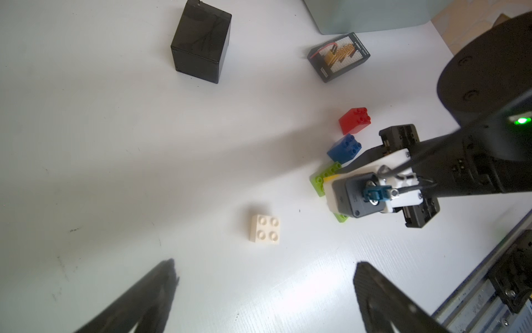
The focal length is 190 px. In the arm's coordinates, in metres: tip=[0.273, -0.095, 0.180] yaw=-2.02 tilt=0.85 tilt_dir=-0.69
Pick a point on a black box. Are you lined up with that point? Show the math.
Black box: at (200, 42)
Where the gripper would land if lowered vertically: (232, 250)
Offset right in the picture ≈ -0.067 m
Offset up in the picture ≈ 0.265 m
Picture right, in the arm's axes = (cos(yaw), sin(yaw)) = (cos(-2.02), sin(-2.02)) = (-0.434, -0.901)
Picture up, in the arm's axes = (-sin(yaw), cos(yaw)) = (0.901, -0.434)
Move = offset right * picture right + offset up * picture up = -0.067 * (-0.434, -0.901) + 0.265 * (0.901, -0.434) = (0.268, -0.055) m
Goal = tip + move = (0.273, -0.095) + (0.268, -0.055) = (0.541, -0.150) m
Distance to move = sqrt(0.268^2 + (-0.055)^2) = 0.274 m
Lined up (within 0.02 m)? 0.274 >= 0.02, so no
